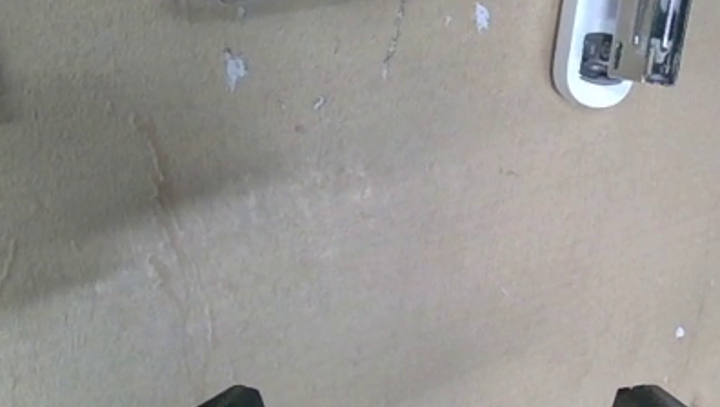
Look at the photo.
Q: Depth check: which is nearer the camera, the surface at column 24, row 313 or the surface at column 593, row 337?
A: The surface at column 24, row 313.
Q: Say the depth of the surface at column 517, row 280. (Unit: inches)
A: Roughly 9.8 inches.
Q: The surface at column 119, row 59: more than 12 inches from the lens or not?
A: Nope.
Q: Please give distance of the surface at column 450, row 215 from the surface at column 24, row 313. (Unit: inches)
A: Roughly 4.4 inches.
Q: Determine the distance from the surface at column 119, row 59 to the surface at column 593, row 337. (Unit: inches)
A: Roughly 7.3 inches.
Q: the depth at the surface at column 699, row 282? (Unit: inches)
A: Roughly 11.8 inches.
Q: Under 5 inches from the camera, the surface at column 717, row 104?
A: Nope.
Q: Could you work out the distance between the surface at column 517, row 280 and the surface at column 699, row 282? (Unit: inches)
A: Roughly 4.0 inches.
